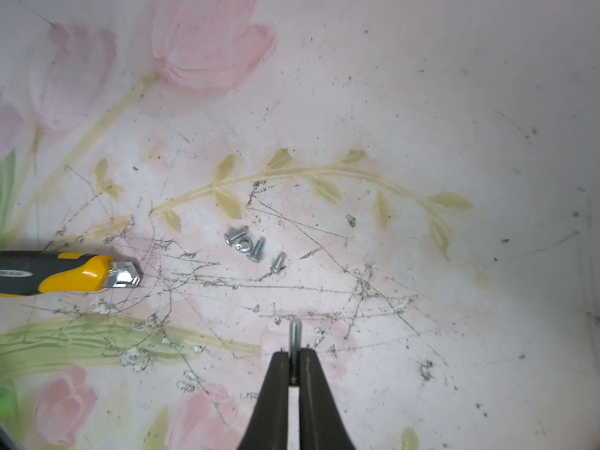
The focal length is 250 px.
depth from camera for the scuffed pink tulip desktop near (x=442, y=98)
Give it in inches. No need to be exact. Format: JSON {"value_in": 7}
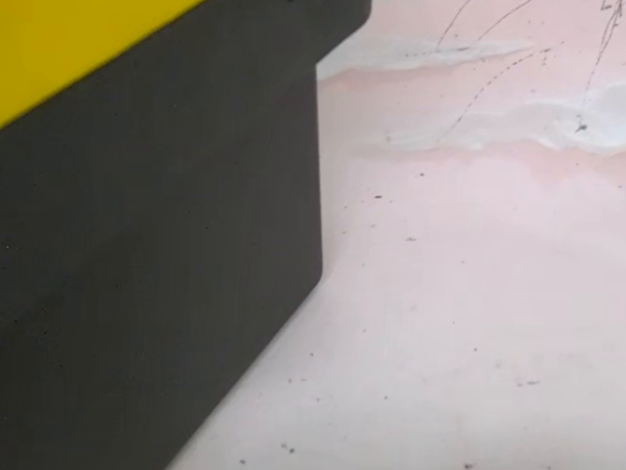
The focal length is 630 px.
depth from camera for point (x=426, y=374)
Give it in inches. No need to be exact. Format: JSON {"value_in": 8}
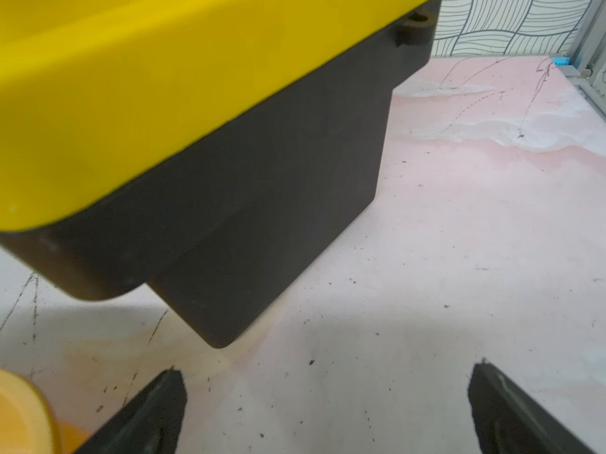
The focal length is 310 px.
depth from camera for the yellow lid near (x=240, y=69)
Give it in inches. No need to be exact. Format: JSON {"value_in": 3}
